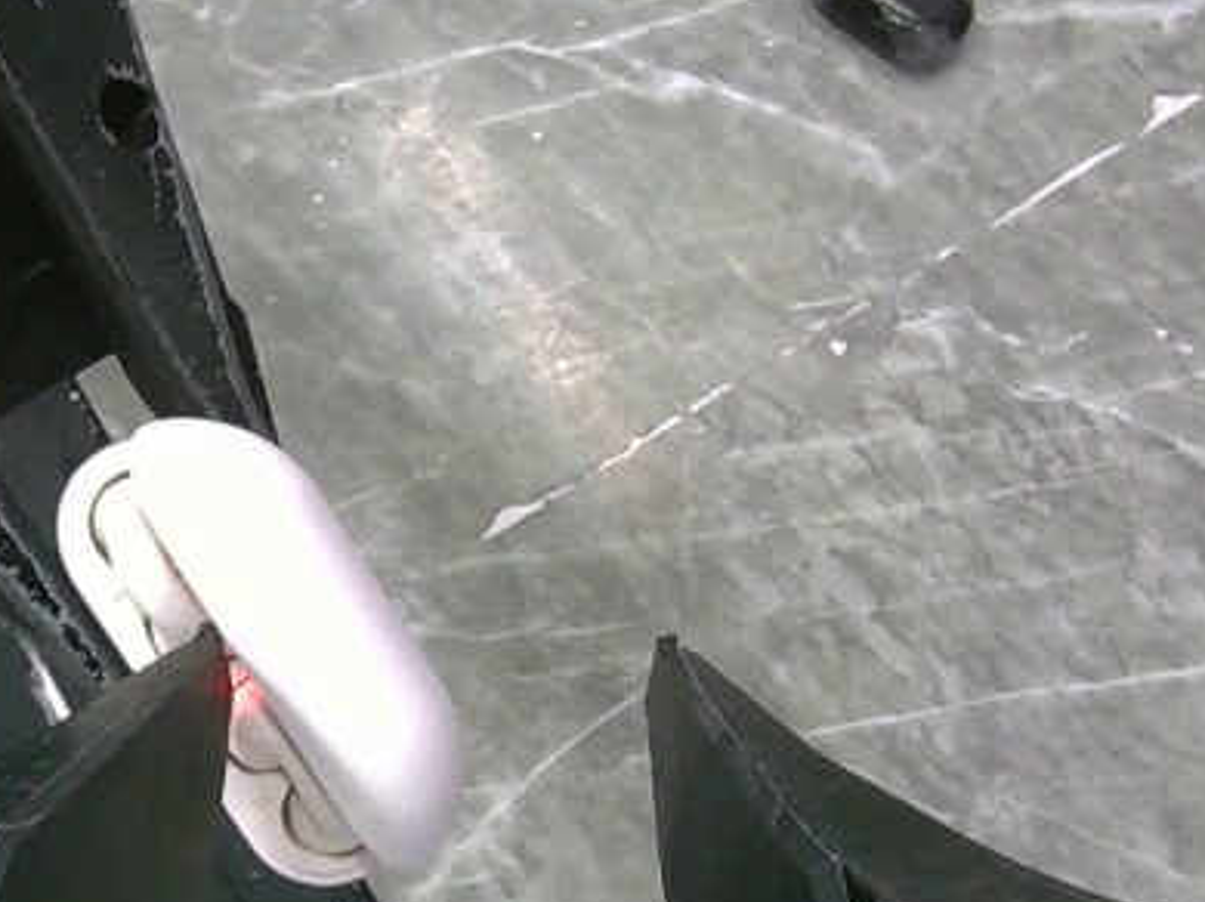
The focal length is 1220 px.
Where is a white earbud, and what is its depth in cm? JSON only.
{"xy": [193, 526], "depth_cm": 14.8}
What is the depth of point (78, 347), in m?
0.213
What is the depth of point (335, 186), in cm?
47.9
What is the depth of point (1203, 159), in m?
0.463
